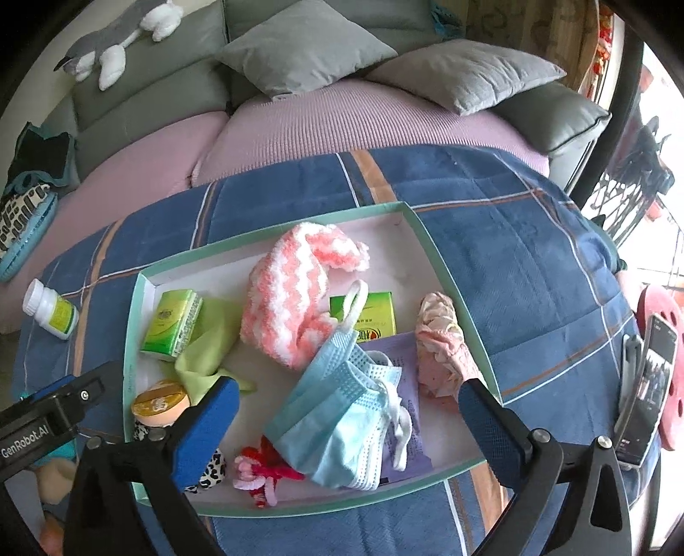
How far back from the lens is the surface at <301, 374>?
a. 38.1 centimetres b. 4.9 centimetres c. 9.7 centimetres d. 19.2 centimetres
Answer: d.
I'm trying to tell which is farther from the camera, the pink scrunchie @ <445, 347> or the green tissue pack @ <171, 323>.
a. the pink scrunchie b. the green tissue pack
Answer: b.
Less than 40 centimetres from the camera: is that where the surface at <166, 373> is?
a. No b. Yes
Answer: b.
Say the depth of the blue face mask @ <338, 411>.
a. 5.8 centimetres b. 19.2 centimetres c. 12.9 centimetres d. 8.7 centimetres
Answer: c.
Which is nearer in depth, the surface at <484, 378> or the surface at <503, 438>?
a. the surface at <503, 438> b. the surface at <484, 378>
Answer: a.
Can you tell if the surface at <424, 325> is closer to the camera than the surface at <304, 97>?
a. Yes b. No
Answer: a.
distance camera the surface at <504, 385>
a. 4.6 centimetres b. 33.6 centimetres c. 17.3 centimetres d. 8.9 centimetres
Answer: c.
